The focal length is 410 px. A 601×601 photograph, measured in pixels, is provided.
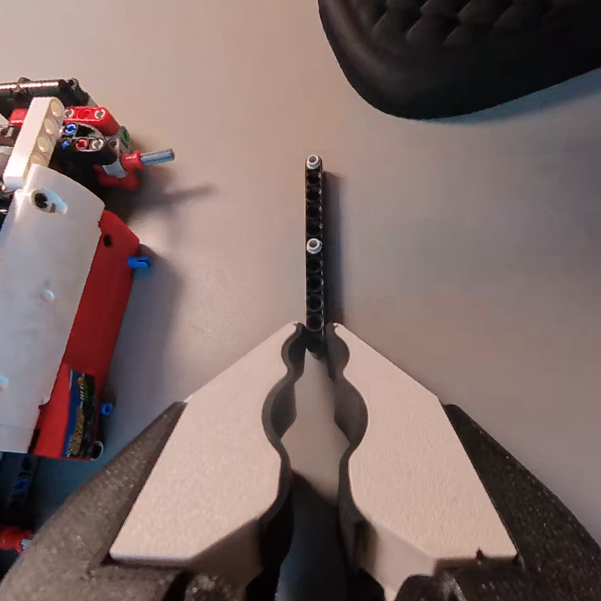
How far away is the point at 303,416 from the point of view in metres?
0.15

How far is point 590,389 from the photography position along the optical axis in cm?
13.0

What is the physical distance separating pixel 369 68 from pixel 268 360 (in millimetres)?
145

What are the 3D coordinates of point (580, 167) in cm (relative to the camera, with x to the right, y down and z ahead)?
(10.9, -4.9, 16.6)

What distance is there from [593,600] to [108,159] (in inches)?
8.23

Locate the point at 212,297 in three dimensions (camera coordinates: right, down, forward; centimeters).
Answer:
(-3.7, 0.1, 17.6)

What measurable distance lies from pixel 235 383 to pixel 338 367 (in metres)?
0.04

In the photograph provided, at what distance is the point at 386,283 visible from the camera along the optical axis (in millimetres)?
163

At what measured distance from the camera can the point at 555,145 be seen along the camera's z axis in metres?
0.17

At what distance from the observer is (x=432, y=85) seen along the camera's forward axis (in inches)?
7.14

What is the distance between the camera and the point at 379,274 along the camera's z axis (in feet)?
0.54

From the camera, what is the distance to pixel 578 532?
6.0 centimetres

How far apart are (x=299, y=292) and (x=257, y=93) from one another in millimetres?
110

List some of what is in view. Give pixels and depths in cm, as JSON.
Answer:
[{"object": "grey table", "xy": [517, 300], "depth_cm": 14.9}, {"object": "long black holed beam", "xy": [314, 242], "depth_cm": 16.9}]

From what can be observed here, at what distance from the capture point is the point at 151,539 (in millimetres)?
62
